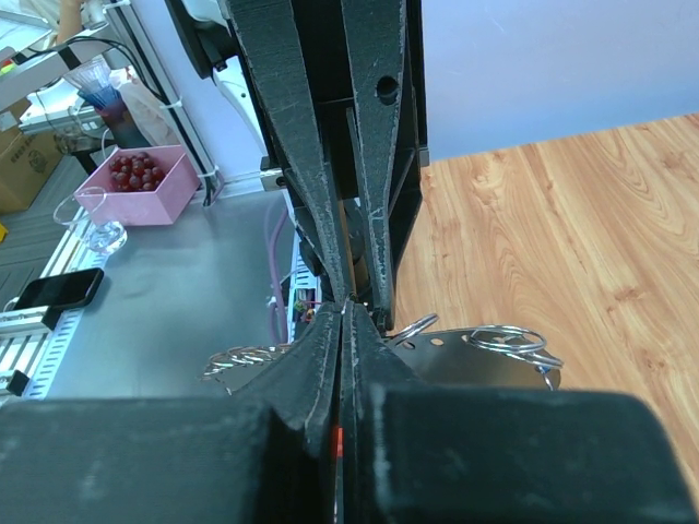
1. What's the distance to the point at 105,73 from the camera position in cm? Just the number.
86.1
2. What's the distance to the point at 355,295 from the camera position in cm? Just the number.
15.9
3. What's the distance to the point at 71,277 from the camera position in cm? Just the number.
75.8
